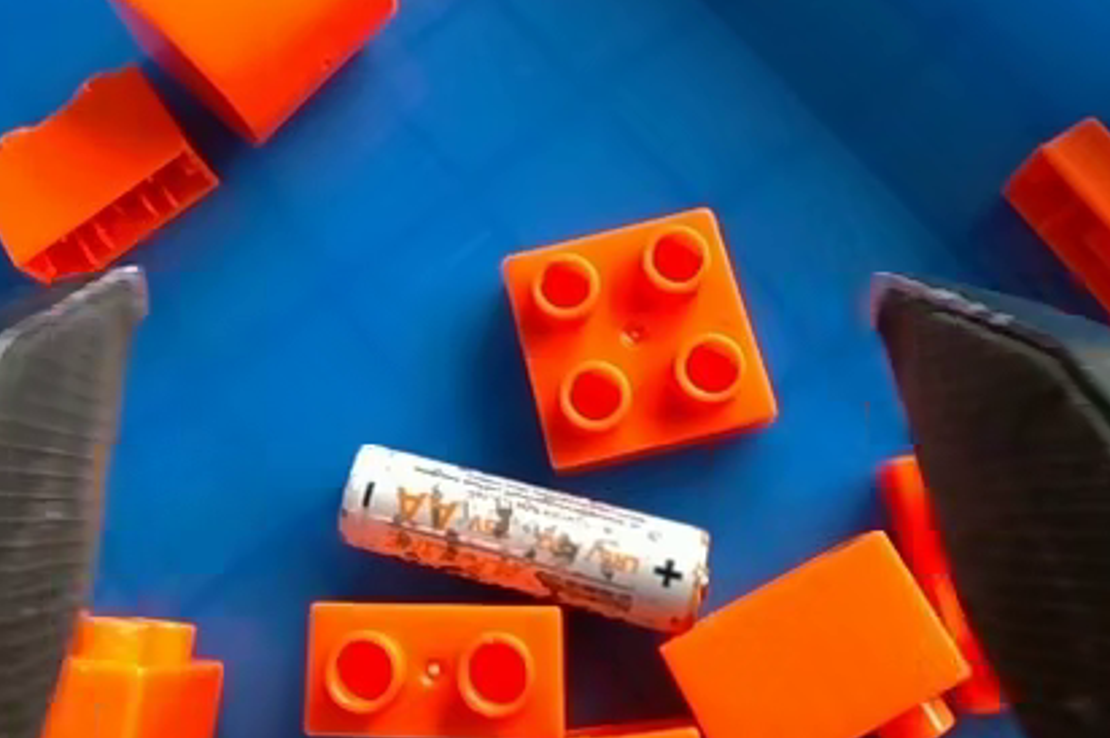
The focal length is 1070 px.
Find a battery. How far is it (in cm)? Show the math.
Location: (634, 566)
Endpoints: (346, 494), (707, 586)
Size in pixels = √((707 − 346)² + (586 − 494)²) = 373 px
Physical size ≈ 4.7 cm
Depth = focal length × physical size ÷ size in pixels = 1070 × 4.7 ÷ 373 = 13.5 cm
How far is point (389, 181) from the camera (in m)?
0.17
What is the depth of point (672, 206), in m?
0.17
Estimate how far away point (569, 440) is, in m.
0.14
